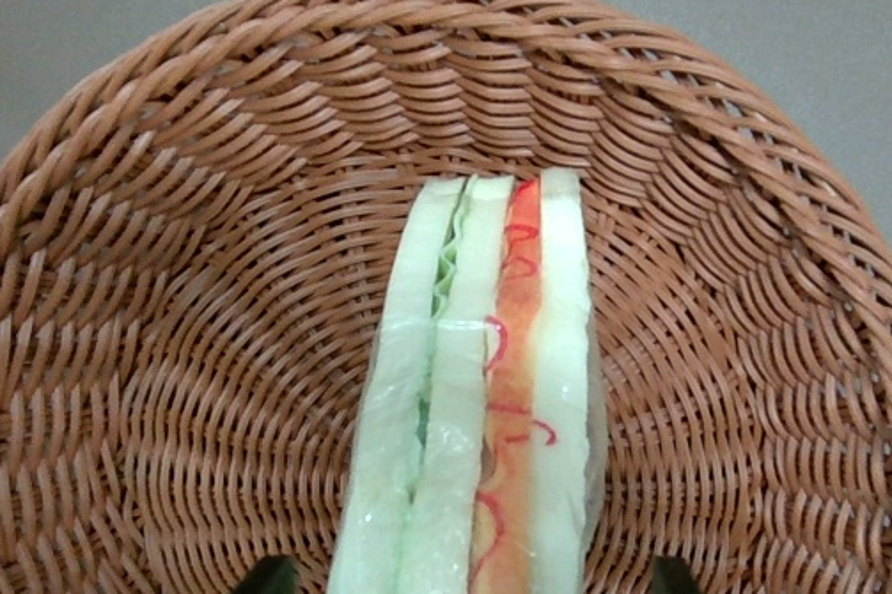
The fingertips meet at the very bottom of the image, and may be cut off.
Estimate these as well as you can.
From where this photo was taken, how far away is the sandwich at pixel (472, 490) (centimeters)? A rough figure will do. Write numbers in words.
=> fourteen centimetres
How far are the fingers' ends from the reddish-brown wicker basket at pixel (171, 273) (centimeters)? A rough figure will do. Write numbers in words.
=> fifteen centimetres
In the picture from the camera on the wrist, what's the up/down difference between the sandwich at pixel (472, 490) and the gripper's direction line (centimeters)? A rough figure will do. Write numbers in words.
=> up by three centimetres
